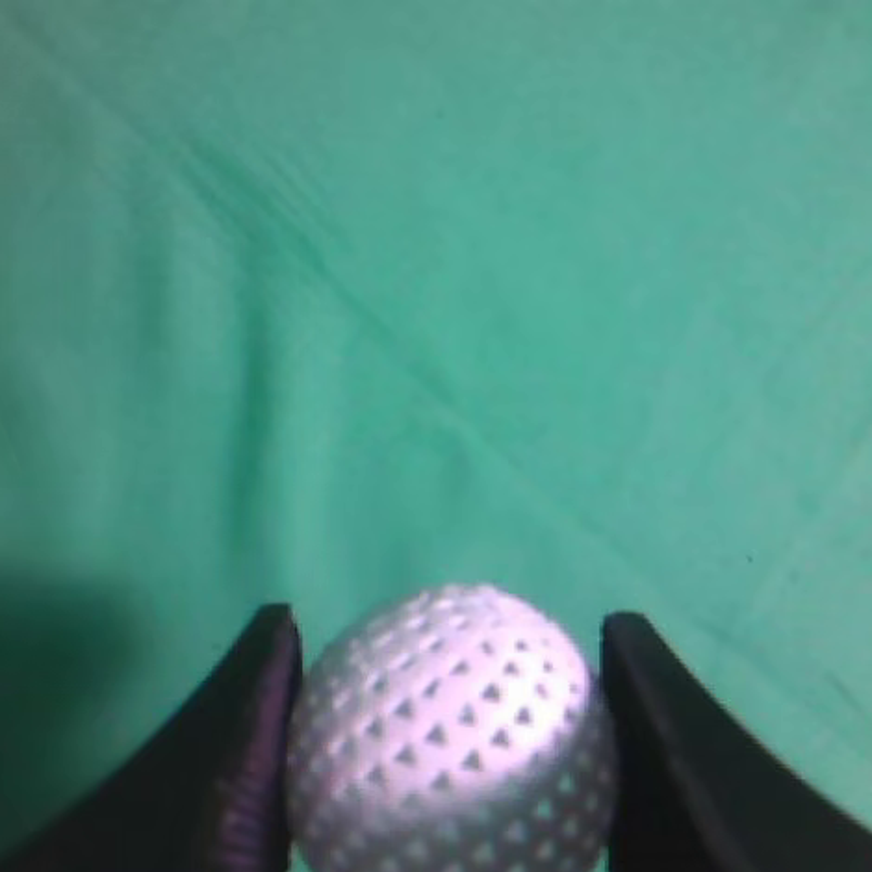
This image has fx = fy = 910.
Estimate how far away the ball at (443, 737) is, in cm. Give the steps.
Physical span ≈ 3.5 cm
Edges: (290, 737), (613, 737)
Apparent span = 613 - 290 = 323 px
Depth = focal length * physical span / apparent span = 910 * 3.5 / 323 = 9.9 cm
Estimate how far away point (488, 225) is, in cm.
29.1
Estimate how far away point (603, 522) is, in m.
0.267
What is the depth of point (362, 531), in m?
0.273
